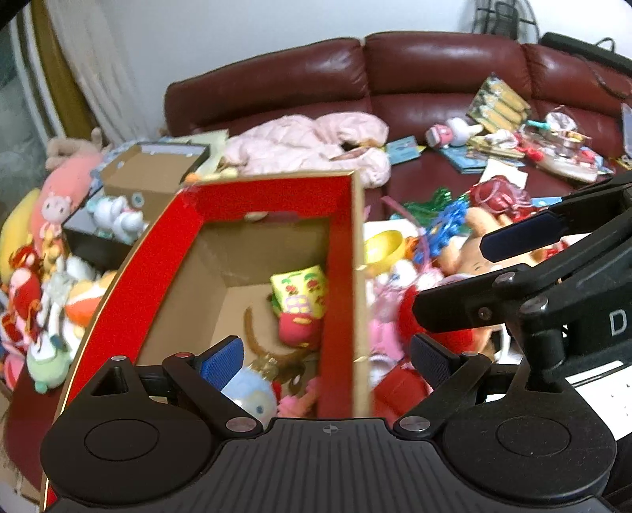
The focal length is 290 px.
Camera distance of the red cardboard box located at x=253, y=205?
roughly 403 mm

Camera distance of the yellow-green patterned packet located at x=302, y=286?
roughly 440 mm

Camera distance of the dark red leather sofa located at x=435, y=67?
roughly 881 mm

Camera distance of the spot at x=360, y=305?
roughly 223 mm

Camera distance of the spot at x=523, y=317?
roughly 68 mm

